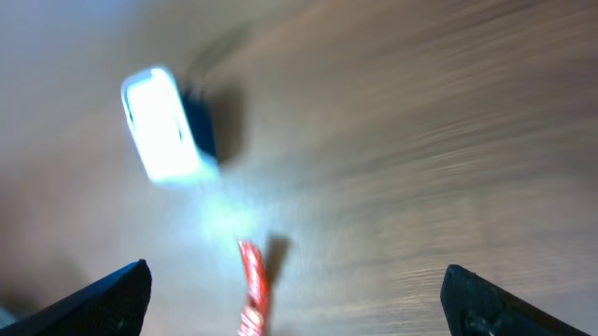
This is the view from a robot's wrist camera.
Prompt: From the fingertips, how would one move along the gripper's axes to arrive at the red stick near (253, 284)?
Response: 5.3 cm left; 21.0 cm down; 20.2 cm forward

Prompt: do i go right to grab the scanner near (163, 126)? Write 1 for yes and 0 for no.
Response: 0

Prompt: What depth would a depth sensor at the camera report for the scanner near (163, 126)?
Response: 36.8 cm

